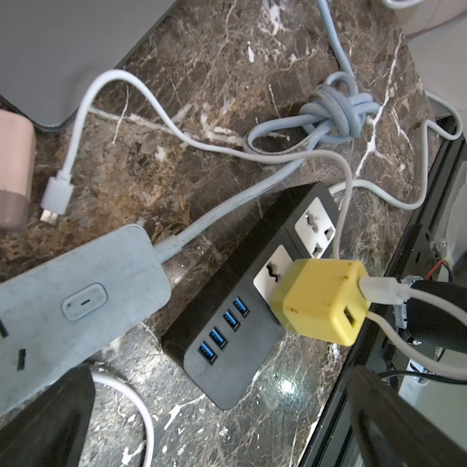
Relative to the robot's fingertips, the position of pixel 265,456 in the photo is lower.
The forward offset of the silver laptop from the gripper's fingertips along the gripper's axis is 0.085 metres.
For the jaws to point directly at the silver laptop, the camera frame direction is up.
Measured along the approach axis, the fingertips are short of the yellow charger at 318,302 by 0.046 metres.
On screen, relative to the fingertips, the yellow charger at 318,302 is higher.
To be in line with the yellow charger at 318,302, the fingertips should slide 0.054 metres to the right.
